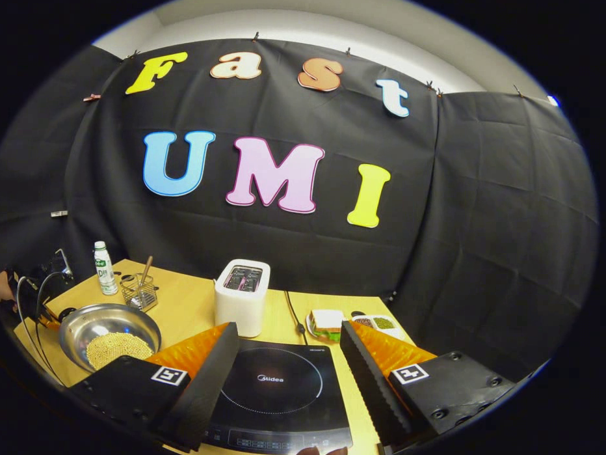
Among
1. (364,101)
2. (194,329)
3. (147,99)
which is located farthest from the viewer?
(364,101)

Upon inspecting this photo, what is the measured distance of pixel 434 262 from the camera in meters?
0.953

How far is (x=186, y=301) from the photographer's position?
0.598 meters

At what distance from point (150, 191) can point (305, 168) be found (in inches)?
26.87

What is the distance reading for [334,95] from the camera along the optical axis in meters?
0.819

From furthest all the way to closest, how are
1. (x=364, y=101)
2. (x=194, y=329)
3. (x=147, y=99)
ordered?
(x=364, y=101), (x=147, y=99), (x=194, y=329)

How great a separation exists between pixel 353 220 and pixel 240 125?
2.296 feet

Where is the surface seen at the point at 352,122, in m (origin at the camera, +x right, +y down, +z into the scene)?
(0.237, -0.555, 0.860)

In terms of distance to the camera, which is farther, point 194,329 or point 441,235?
point 441,235

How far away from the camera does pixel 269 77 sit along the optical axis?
2.406ft

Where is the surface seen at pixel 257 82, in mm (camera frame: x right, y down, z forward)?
(-198, -773, 746)

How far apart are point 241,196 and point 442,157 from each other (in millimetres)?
1095

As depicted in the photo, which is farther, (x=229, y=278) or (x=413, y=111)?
(x=413, y=111)

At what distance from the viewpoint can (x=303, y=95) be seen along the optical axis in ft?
2.597

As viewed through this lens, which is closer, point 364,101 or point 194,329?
point 194,329

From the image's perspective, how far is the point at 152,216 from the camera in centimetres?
74.4

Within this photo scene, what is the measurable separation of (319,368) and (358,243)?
0.709 meters

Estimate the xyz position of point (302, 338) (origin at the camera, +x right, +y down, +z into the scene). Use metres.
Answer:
(0.004, 0.354, 0.520)

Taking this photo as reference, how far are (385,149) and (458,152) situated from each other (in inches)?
18.34

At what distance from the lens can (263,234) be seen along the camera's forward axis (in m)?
0.899

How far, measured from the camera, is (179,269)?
0.845 metres

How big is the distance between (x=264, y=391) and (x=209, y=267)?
728 millimetres

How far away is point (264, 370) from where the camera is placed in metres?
0.328
